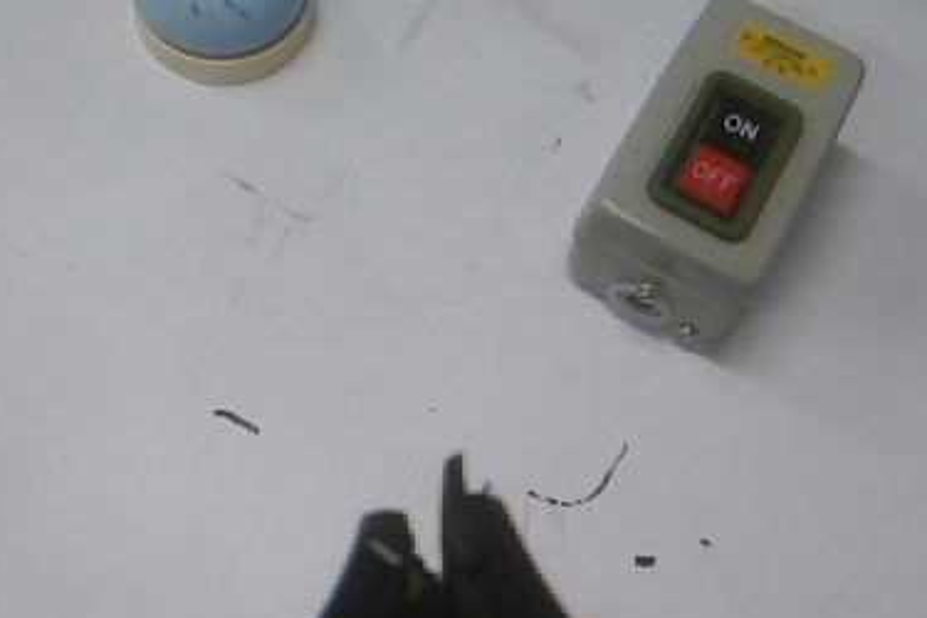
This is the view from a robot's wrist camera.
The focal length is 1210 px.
### Give me a length estimate for the grey switch box. Report lengths in mm. Reply in plain English.
The longest measurement of the grey switch box is around 107 millimeters.

### Could a parallel gripper set to 100 millimeters close around the grey switch box?
yes

### For this image, determine the depth of the grey switch box. Report lengths in mm. Reply in plain English.
In camera coordinates, the grey switch box has a depth of 359 millimeters.

